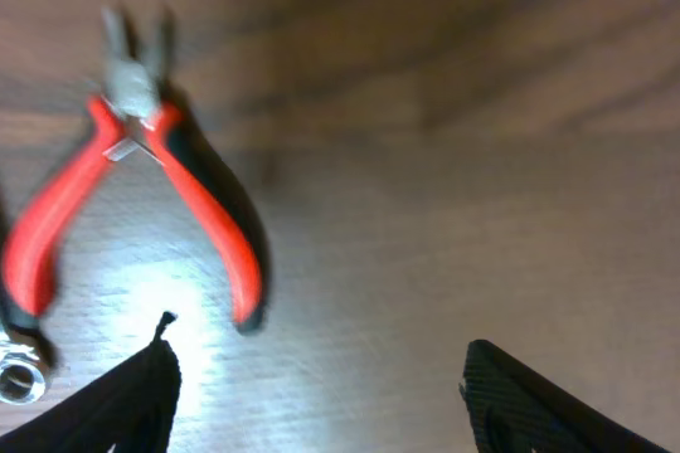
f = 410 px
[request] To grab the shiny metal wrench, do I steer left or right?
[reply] Left.
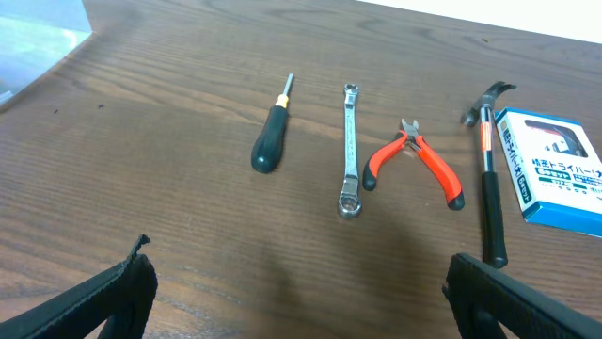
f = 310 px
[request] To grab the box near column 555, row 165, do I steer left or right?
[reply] Right.
